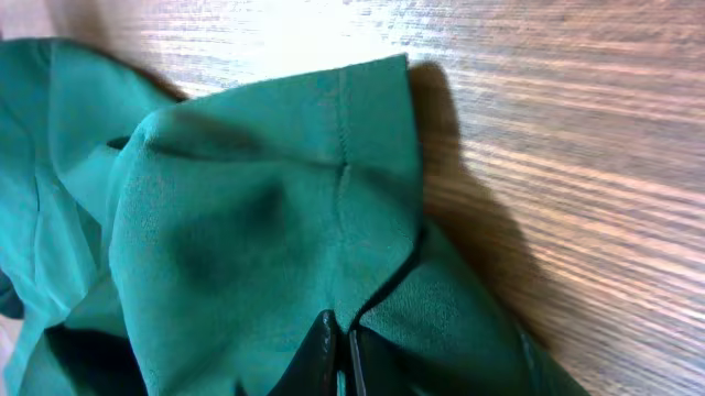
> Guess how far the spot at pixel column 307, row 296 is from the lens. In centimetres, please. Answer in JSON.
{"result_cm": 11.8}
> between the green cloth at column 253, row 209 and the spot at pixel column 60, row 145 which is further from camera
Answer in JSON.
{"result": "spot at pixel column 60, row 145"}
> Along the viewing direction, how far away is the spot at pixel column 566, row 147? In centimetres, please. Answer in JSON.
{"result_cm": 9.1}
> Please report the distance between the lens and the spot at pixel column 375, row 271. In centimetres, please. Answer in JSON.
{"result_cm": 10.2}
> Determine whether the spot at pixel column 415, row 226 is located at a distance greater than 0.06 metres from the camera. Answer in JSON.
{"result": true}
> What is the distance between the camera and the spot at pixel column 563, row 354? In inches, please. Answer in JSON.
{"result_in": 3.8}
